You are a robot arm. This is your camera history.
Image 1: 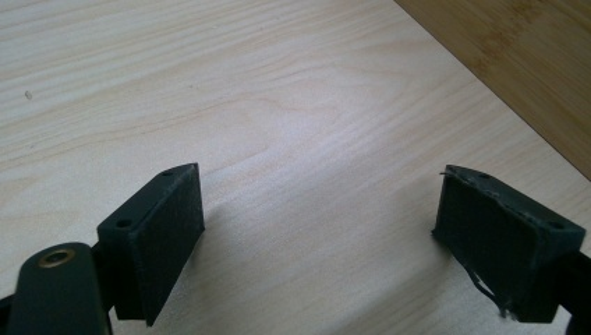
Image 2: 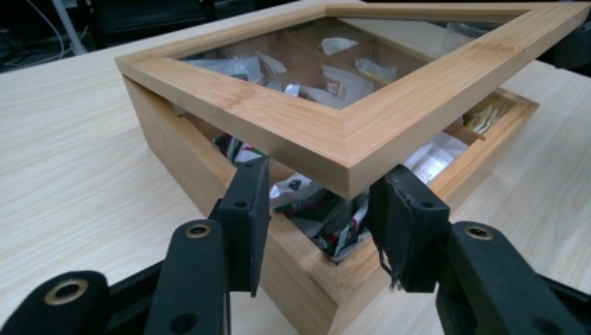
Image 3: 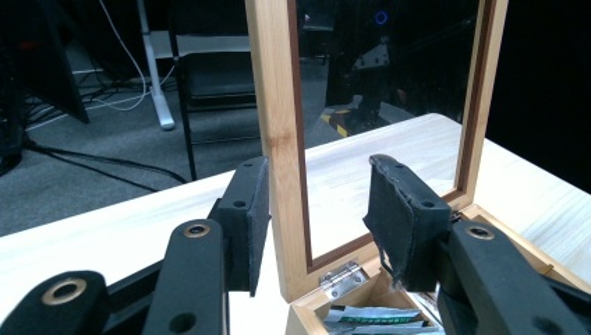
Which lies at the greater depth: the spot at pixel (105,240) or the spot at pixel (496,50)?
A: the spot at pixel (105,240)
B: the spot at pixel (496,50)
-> A
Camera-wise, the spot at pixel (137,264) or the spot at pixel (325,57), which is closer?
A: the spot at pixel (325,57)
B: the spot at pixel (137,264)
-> A
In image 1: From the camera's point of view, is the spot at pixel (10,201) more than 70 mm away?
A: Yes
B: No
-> A
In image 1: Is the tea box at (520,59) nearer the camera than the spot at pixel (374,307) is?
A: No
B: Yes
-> A
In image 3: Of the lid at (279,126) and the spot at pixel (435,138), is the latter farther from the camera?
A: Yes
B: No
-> A
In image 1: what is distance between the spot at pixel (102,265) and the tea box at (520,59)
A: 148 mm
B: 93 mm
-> A
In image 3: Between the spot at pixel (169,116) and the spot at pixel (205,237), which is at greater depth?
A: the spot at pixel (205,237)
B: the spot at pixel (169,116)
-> B
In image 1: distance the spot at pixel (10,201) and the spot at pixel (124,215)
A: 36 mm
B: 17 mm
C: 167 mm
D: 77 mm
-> D
